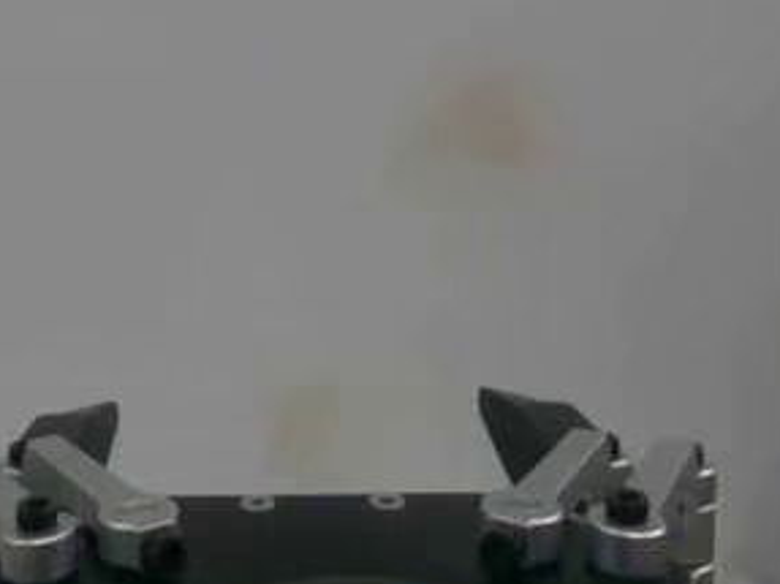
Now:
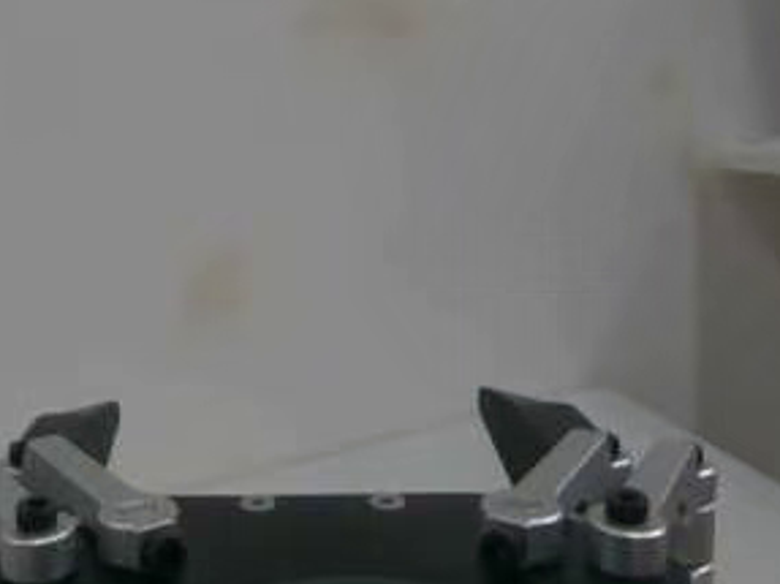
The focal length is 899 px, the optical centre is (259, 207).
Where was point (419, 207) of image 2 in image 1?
[533, 362]
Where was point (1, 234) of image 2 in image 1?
[75, 367]
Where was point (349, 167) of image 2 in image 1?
[454, 313]
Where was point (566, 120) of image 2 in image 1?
[707, 272]
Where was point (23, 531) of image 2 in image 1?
on the gripper
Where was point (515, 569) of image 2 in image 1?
on the gripper
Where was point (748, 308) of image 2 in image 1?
out of view
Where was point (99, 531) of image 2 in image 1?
on the gripper
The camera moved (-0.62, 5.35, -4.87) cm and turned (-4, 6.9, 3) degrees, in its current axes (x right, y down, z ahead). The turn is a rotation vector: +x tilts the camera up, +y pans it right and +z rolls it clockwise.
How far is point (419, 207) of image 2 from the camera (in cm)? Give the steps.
In image 1: (533, 362)
Lens distortion: small
Corrected for the turn = (533, 362) rotated by (4, -6.9, -3) degrees = (422, 283)
Disparity in y = 283 - 207 = 76 px
Pixels from centre = 283 - 207 = 76 px
Depth = (focal length · move down - pixels from centre · move ahead) / disparity = (899 · 5.35 - 76 · (-4.87)) / 76 = (4809.65 - (-370.12)) / 76 = 5179.77 / 76 = 68.2 cm
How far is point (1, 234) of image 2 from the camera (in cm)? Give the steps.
In image 1: (75, 367)
Lens distortion: small
Corrected for the turn = (75, 367) rotated by (4, -6.9, -3) degrees = (-31, 319)
Disparity in y = 319 - 234 = 85 px
Pixels from centre = 319 - 207 = 112 px
Depth = (focal length · move down - pixels from centre · move ahead) / disparity = (899 · 5.35 - 112 · (-4.87)) / 85 = (4809.65 - (-545.44)) / 85 = 5355.09 / 85 = 63.0 cm
